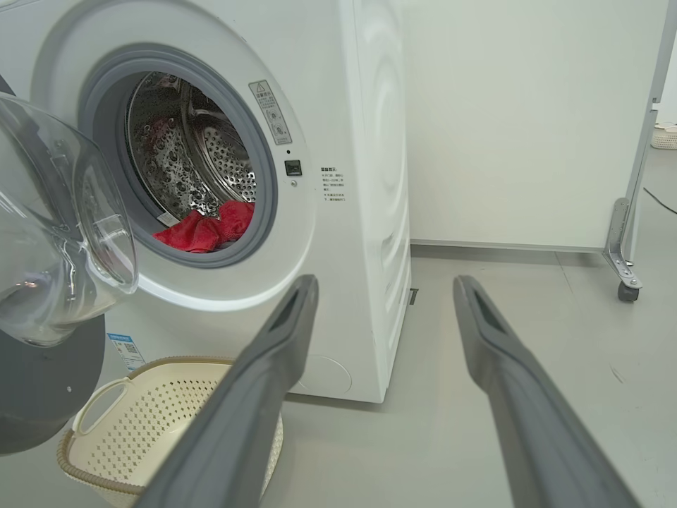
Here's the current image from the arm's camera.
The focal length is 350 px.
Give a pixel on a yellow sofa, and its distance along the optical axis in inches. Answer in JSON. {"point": null, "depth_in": null}
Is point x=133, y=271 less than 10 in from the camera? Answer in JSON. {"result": false}
